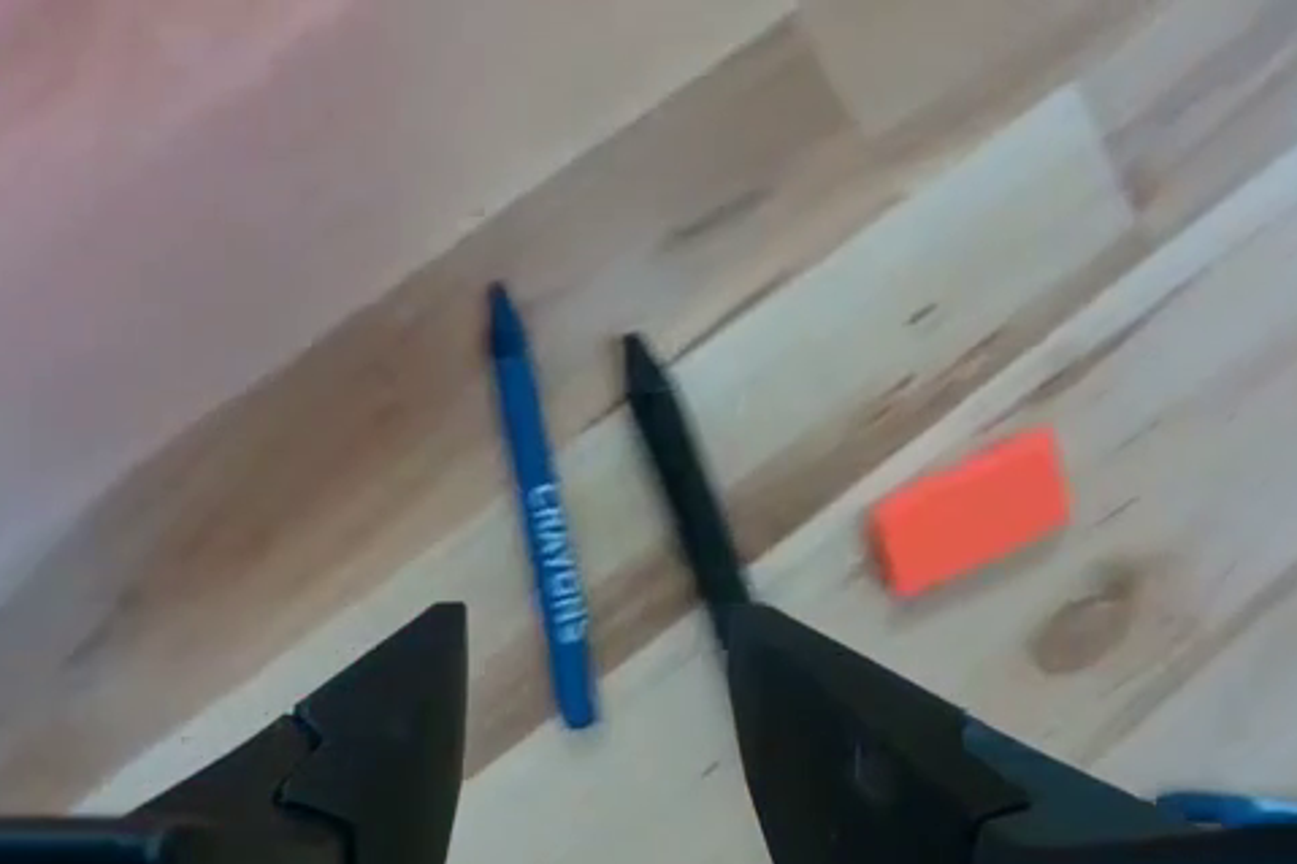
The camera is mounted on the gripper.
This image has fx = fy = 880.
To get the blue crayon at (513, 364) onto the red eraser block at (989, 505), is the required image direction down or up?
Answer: Down
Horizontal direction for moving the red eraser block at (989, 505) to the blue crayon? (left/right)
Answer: Left
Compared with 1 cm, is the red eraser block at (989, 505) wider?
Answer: Yes
